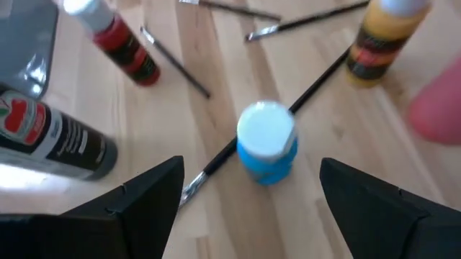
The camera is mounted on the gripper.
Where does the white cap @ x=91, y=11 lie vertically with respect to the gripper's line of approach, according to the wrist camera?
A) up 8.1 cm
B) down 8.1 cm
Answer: A
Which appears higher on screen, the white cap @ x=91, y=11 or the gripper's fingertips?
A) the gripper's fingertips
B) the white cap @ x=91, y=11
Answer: B
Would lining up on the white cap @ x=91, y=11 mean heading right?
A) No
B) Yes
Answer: A
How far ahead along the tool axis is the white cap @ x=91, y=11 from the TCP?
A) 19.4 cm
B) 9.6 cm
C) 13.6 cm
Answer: B
